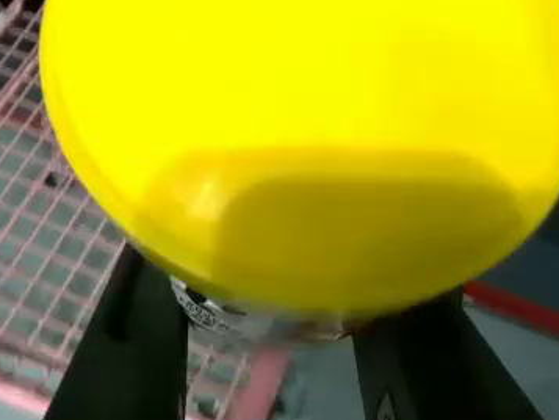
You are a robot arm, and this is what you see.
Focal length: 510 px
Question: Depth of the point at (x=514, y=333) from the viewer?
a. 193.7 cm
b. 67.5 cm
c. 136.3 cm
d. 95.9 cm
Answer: d

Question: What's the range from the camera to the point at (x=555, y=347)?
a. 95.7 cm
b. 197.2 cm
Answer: a

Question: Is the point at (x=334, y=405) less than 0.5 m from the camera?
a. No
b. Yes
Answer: a

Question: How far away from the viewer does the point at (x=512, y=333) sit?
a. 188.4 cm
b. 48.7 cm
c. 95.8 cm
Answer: c

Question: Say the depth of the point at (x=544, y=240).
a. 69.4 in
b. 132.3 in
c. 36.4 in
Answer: c

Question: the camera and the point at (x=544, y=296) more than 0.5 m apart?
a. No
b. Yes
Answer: b

